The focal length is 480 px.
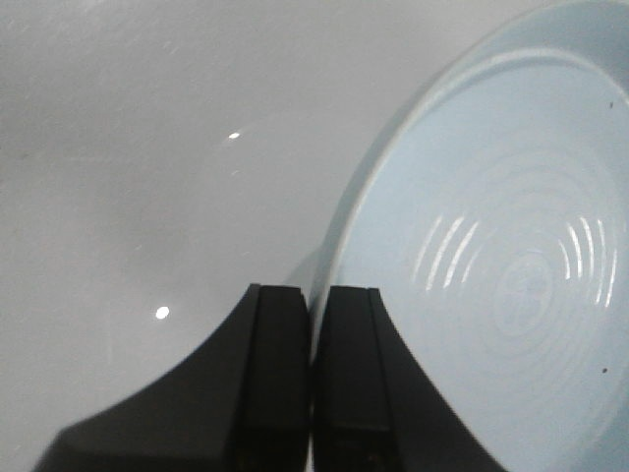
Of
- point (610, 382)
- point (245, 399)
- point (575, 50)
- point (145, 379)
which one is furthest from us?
point (145, 379)

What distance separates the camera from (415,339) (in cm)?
14.8

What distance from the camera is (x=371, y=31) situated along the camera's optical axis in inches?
9.41

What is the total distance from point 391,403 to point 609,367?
154 mm

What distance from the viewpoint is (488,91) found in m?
0.138

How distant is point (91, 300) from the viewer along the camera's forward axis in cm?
20.2

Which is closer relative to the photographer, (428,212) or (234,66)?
(428,212)

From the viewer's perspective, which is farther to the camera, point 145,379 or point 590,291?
point 145,379

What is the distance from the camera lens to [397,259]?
5.54 inches

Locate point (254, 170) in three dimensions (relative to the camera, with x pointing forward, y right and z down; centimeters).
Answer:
(22.3, -2.8, -2.0)

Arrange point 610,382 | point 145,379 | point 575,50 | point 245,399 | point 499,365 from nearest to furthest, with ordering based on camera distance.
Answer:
point 245,399
point 575,50
point 499,365
point 610,382
point 145,379

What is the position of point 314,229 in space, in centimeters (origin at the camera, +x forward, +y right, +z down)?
(23.6, -0.1, 0.8)

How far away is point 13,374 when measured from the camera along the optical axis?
0.633 ft

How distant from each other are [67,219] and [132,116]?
49mm

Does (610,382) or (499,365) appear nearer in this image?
(499,365)

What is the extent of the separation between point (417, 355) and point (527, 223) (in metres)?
0.055

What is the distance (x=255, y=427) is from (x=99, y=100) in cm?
16.7

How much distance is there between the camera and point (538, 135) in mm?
149

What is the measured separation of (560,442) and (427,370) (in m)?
0.077

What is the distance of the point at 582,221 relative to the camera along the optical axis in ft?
0.547

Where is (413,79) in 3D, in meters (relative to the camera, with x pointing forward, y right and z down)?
(0.251, 0.051, -0.070)

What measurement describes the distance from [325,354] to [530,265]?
9.9cm

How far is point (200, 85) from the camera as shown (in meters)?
0.211
